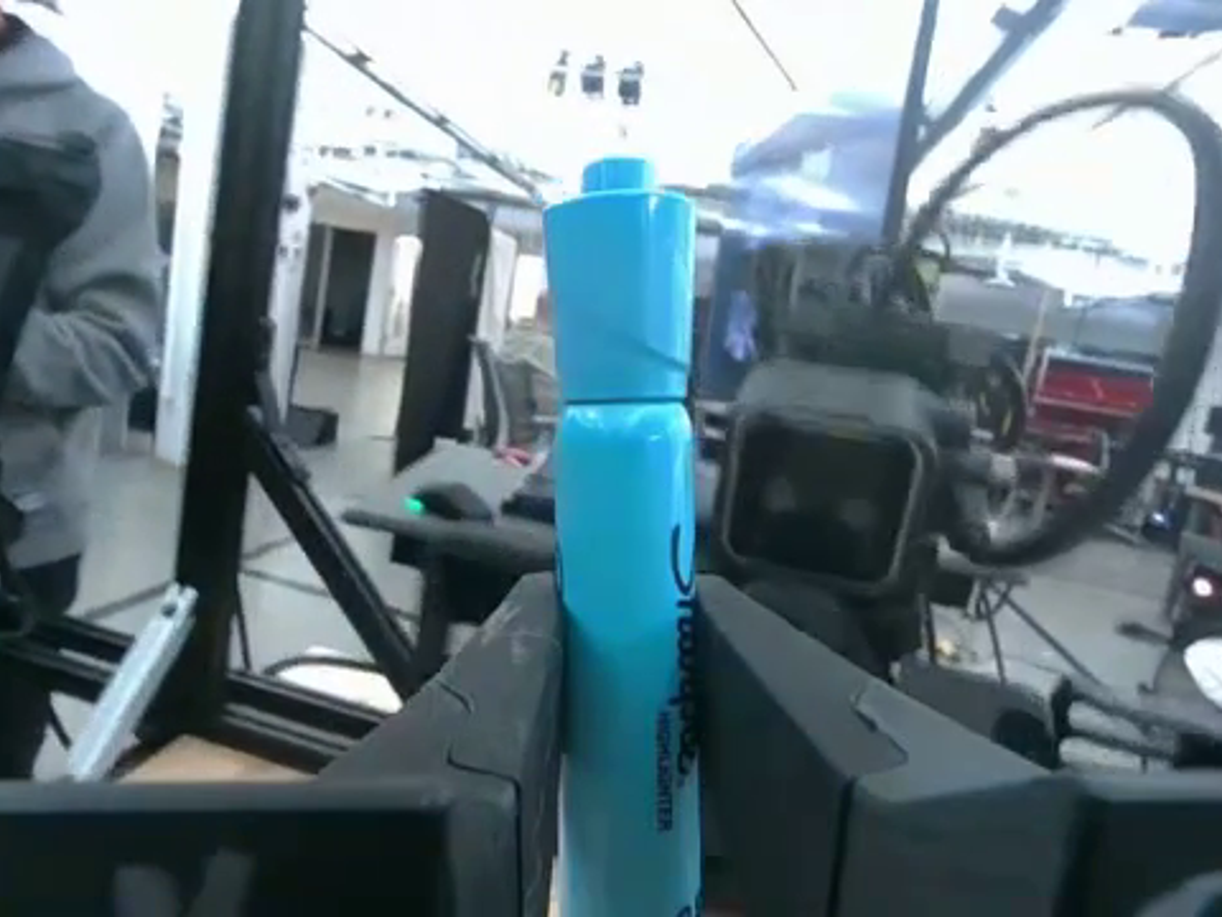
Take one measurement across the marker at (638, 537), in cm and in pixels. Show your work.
True span ≈ 1.6 cm
Edge pixels: (558, 538), (693, 537)
Span in pixels = √((693 − 558)² + (538 − 537)²) = 135 px
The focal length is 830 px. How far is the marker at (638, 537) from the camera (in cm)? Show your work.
Depth = focal length × true span ÷ span in pixels = 830 × 1.6 ÷ 135 = 9.8 cm
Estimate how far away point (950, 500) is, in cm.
19.5
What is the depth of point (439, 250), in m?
3.65
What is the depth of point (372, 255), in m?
4.76
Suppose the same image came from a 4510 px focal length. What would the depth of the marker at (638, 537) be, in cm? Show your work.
Depth = focal length × true span ÷ span in pixels = 4510 × 1.6 ÷ 135 = 53.5 cm
